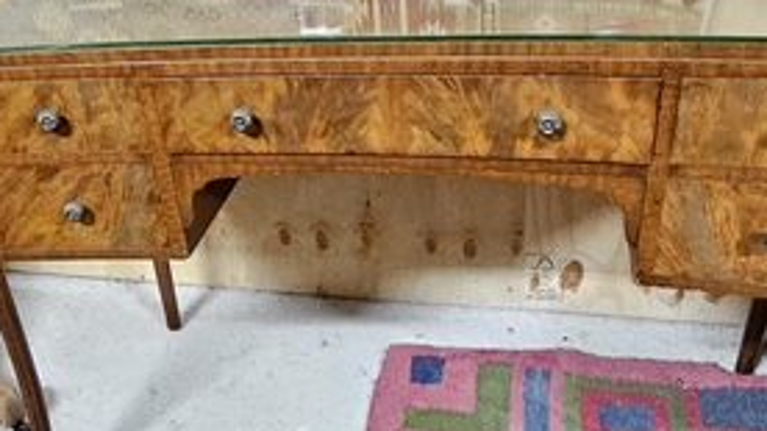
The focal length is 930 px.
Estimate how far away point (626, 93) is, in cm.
96.4
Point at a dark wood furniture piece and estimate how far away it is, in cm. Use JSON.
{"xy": [501, 76], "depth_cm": 98.1}
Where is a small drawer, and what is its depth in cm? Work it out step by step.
Location: (415, 115)
Opposite edges: (159, 115), (654, 120)
Span in the image = √((654 − 159)² + (120 − 115)²) = 495 px
Physical span ≈ 54.1 cm
Depth = focal length × physical span / span in the image = 930 × 54.1 / 495 = 101.6 cm
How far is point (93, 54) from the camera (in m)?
1.029
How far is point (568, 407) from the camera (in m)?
1.547
